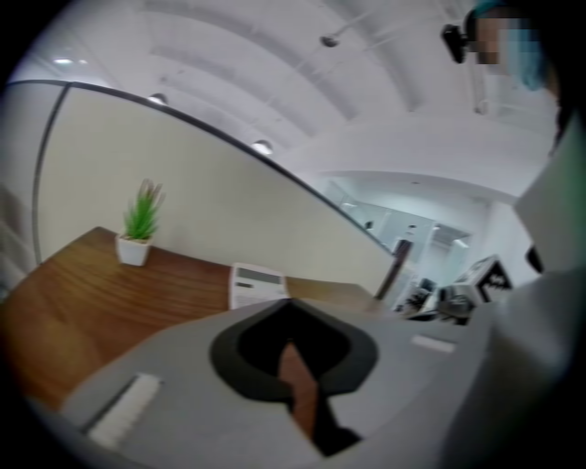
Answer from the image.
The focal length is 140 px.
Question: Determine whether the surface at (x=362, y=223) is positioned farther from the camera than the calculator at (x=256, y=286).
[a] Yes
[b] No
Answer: [a] Yes

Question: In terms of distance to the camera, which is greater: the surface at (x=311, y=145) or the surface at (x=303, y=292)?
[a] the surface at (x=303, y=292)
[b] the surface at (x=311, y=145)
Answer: [b] the surface at (x=311, y=145)

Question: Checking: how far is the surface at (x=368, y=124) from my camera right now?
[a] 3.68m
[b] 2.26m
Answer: [b] 2.26m

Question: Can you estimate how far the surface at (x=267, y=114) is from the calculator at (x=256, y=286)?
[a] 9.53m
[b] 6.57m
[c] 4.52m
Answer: [c] 4.52m

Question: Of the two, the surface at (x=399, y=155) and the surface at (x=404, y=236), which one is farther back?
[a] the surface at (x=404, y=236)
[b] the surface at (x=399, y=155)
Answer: [a] the surface at (x=404, y=236)

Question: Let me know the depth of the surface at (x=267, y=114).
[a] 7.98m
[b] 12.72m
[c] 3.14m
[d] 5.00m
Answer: [c] 3.14m

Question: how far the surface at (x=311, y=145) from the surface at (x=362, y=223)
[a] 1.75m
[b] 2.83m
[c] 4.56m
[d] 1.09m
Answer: [b] 2.83m

